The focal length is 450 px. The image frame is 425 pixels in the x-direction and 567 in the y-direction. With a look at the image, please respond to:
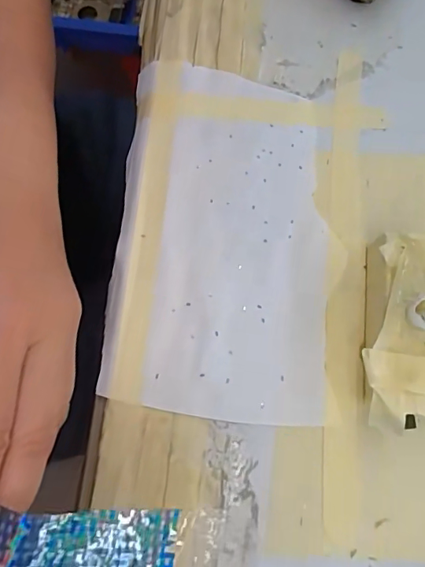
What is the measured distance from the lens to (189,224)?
241 mm

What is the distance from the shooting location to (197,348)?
23.0 centimetres

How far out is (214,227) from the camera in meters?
0.24

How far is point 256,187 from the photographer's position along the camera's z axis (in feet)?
0.79

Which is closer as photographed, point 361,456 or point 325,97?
point 361,456

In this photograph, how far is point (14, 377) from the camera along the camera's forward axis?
0.17m

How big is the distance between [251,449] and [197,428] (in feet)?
0.09

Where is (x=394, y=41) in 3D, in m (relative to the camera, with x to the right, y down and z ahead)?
(0.115, -0.152, 0.251)

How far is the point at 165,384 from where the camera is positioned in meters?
0.23

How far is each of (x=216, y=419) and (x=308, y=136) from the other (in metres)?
0.16

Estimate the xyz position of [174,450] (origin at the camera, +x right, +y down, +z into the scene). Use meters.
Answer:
(-0.015, 0.073, 0.226)

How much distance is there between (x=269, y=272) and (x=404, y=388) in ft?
0.27

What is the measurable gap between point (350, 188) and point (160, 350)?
0.431ft

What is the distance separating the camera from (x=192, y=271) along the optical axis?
23.6 centimetres

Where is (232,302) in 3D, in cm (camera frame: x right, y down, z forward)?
(1.1, 0.8, 23.2)

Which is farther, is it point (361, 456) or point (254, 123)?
point (254, 123)

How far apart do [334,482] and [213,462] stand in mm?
56

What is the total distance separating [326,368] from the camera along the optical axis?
0.739 feet

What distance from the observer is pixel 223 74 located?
0.25 m

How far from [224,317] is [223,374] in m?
0.03
